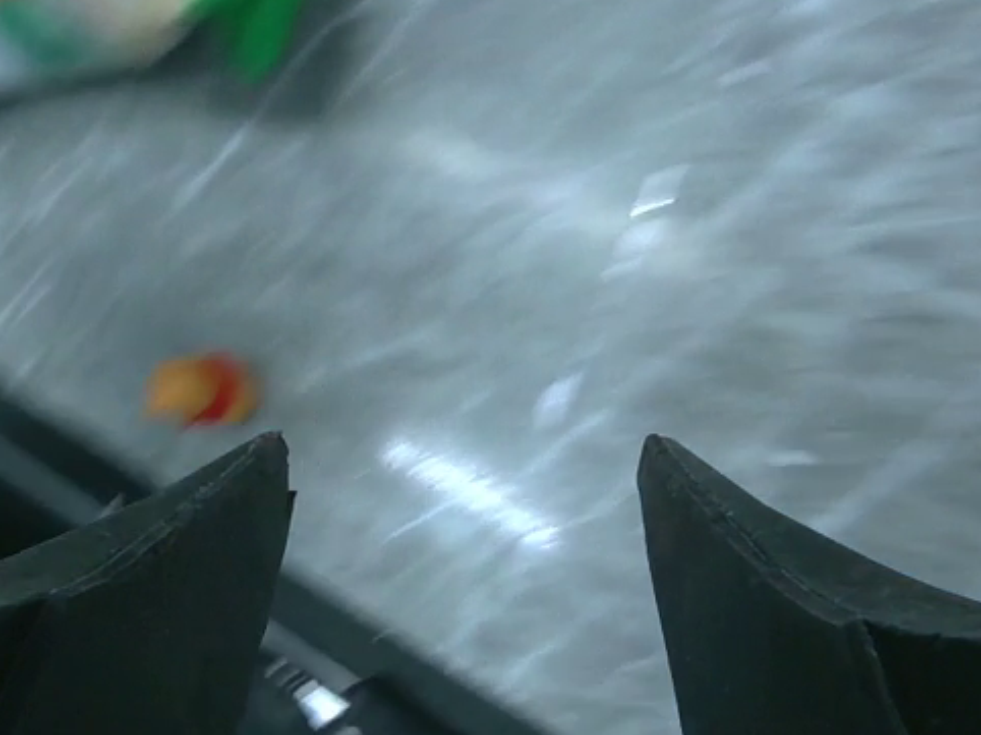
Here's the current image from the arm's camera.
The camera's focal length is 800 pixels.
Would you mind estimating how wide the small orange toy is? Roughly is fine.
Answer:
3 cm
